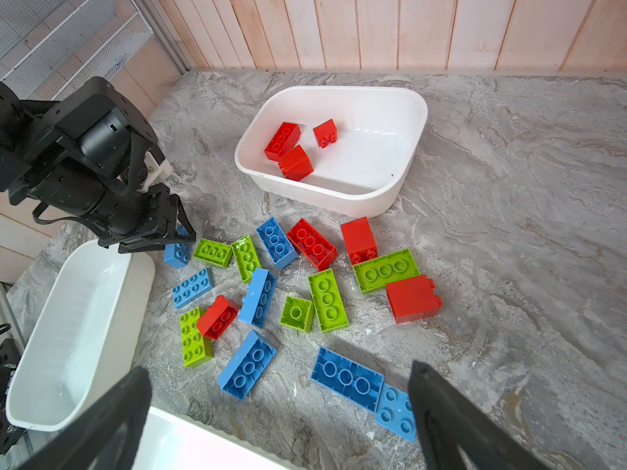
1. Which is closer: point (31, 168), point (173, 269)? Answer in a sentence.
Of point (31, 168) and point (173, 269), the shallower in depth is point (31, 168).
2. How far back from the lens is point (58, 375)? Tell me briefly.
The camera is separated from point (58, 375) by 14.1 inches.
3. Tell me how far into the scene point (239, 308) sits, measured from the camera. Tell me briefly.
The distance from the camera to point (239, 308) is 13.6 inches.
4. how far is point (495, 274) from point (239, 308) in real life
Answer in a sentence.
The vector from point (239, 308) to point (495, 274) has a length of 11.4 inches.
5. In this picture, how far from the camera is point (460, 155)? Tell me briefly.
The picture puts point (460, 155) at a depth of 14.2 inches.
6. Taking depth into account, what's the distance between point (460, 155) and point (173, 269)? Answer in a sentence.
The segment joining point (460, 155) and point (173, 269) has a length of 17.4 inches.
7. Which is nearer to us in this shot, point (495, 274) or point (165, 74)? Answer in a sentence.
In the depth comparison of point (495, 274) and point (165, 74), the closer one is point (495, 274).
